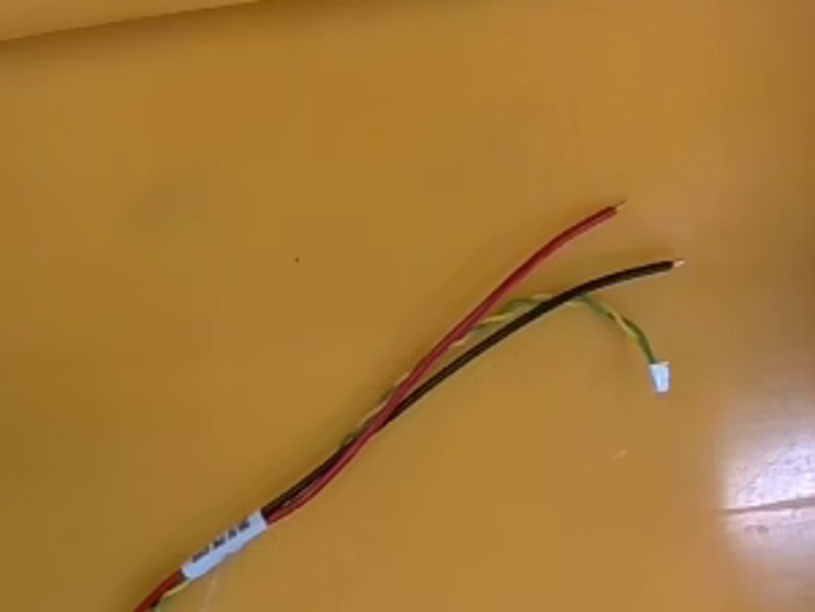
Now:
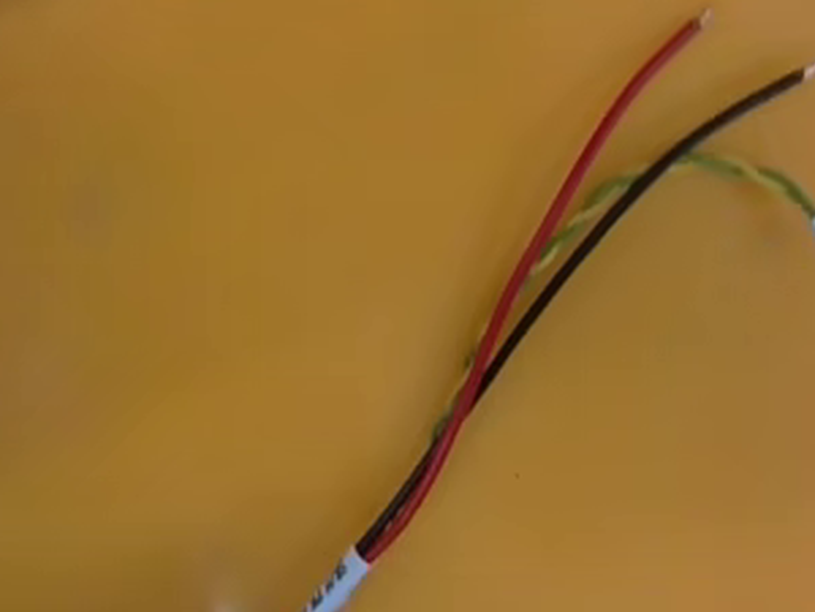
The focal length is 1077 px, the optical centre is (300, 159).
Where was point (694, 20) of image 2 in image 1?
[613, 206]
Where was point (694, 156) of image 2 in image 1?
[585, 298]
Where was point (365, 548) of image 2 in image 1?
[268, 512]
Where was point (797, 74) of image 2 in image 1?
[668, 263]
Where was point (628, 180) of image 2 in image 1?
[535, 302]
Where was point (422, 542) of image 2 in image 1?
[309, 519]
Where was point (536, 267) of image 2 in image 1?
[455, 344]
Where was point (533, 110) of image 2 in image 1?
[485, 236]
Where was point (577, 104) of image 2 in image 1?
[516, 240]
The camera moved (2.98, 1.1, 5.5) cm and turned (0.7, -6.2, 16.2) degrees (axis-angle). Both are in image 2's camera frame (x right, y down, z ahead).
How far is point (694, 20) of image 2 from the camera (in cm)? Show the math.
Match in image 1: (613, 206)
Lens distortion: small
Without the rotation = (613, 206) rotated by (-0.7, 6.2, -16.2) degrees = (745, 112)
Shift in y = 112 − 20 = 92 px
Pixels from centre = 112 − 159 = -47 px
Depth = (focal length × move down − pixels from centre × move ahead) ÷ shift = (1077 × 1.1 − (-47) × 5.5) ÷ 92 = (1184.7 − (-258.5)) ÷ 92 = 1443.2 ÷ 92 = 15.7 cm
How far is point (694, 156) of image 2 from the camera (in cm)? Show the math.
Match in image 1: (585, 298)
Lens distortion: small
Without the rotation = (585, 298) rotated by (-0.7, 6.2, -16.2) degrees = (744, 211)
Shift in y = 211 − 156 = 55 px
Pixels from centre = 211 − 159 = 52 px
Depth = (focal length × move down − pixels from centre × move ahead) ÷ shift = (1077 × 1.1 − 52 × 5.5) ÷ 55 = (1184.7 − 286) ÷ 55 = 898.7 ÷ 55 = 16.3 cm
